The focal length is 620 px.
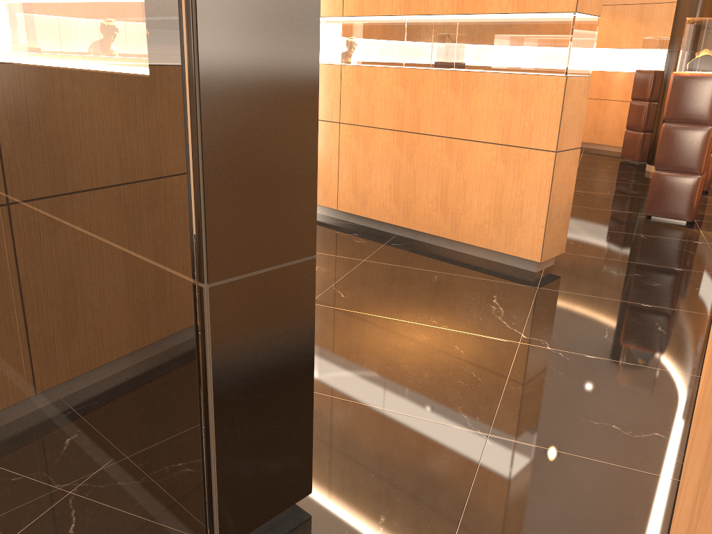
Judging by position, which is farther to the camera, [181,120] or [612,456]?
[612,456]

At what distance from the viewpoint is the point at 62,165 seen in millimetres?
1233

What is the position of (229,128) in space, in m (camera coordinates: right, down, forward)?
(-0.32, -0.35, 1.55)

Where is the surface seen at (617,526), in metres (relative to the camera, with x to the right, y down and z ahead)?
(0.91, 0.90, 2.15)

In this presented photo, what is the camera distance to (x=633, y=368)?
10.8ft

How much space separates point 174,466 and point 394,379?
1548 millimetres

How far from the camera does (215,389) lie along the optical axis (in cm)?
172

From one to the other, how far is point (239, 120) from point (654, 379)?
263 centimetres

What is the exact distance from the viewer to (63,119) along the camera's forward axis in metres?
1.22

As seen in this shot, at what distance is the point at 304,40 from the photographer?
1.65 metres

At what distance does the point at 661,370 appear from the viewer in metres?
3.28

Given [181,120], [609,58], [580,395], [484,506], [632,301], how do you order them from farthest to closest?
[609,58] > [632,301] > [580,395] > [484,506] > [181,120]

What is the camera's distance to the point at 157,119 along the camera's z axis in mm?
1409

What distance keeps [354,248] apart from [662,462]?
309 centimetres

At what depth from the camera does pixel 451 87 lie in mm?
4846

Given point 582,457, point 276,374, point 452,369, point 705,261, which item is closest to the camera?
point 276,374

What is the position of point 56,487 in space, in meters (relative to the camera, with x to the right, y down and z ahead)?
(-0.67, 0.49, 1.38)

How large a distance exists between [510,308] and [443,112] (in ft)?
5.88

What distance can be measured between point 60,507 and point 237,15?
1.22 m

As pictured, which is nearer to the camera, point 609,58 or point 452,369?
point 452,369

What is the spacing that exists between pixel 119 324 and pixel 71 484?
1.24 feet

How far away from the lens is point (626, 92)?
37.3 feet

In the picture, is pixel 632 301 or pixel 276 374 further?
pixel 632 301
